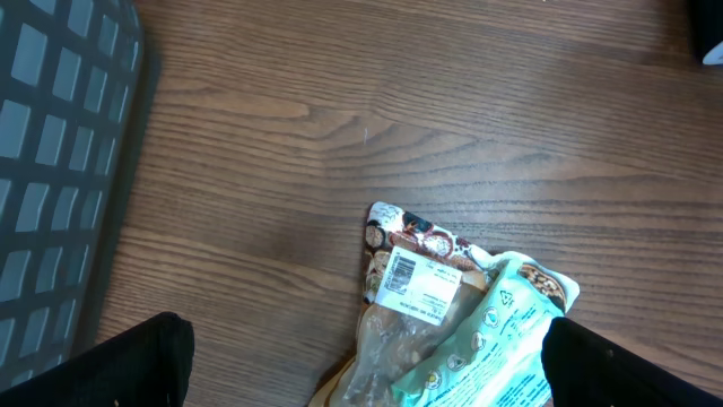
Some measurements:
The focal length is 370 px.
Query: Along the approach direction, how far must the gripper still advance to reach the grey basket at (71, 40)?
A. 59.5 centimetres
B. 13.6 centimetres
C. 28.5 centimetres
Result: B
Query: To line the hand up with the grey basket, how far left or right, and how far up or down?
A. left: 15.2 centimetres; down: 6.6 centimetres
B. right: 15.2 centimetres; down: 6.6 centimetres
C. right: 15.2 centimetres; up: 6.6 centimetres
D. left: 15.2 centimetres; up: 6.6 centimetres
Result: D
